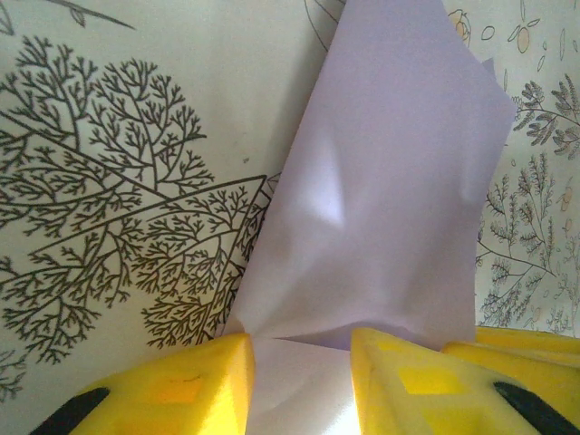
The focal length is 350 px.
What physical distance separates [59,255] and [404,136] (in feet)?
0.31

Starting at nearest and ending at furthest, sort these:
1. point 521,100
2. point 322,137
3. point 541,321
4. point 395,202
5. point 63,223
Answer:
point 63,223 → point 322,137 → point 395,202 → point 521,100 → point 541,321

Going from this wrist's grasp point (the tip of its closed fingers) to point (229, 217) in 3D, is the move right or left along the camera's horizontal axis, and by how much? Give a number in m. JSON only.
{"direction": "left", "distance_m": 0.017}

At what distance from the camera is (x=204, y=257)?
83 millimetres

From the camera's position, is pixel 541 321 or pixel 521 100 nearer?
pixel 521 100

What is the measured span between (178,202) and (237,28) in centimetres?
4.0

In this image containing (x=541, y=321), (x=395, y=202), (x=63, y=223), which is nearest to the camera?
(x=63, y=223)

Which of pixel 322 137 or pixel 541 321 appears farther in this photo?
pixel 541 321

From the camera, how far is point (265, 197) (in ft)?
0.29

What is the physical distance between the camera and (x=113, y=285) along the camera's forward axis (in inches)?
2.86

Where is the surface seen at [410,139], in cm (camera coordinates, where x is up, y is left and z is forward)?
(2.5, -3.7, 11.1)

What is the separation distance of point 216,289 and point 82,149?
0.137ft

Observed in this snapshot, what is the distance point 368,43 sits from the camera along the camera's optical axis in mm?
95

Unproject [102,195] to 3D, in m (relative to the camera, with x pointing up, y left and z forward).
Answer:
(0.004, 0.037, 0.068)

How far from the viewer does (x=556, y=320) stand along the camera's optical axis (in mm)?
221

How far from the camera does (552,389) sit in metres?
0.08

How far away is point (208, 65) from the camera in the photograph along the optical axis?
0.245 ft

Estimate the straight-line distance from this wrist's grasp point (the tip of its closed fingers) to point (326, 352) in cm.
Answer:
1.8

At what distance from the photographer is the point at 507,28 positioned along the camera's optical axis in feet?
0.43

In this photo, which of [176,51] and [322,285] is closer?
[176,51]

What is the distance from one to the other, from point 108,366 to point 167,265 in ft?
0.08

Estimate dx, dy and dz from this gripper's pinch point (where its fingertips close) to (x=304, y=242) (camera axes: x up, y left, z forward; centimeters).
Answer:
(2.8, -0.1, 0.1)

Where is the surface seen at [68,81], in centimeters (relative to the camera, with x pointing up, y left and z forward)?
(2.4, 4.0, 6.2)

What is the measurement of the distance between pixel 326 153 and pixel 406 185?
3.5cm

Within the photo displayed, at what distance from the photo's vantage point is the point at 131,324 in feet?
0.25

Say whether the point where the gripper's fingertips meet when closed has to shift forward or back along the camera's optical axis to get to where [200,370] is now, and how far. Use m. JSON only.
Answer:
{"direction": "back", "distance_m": 0.023}
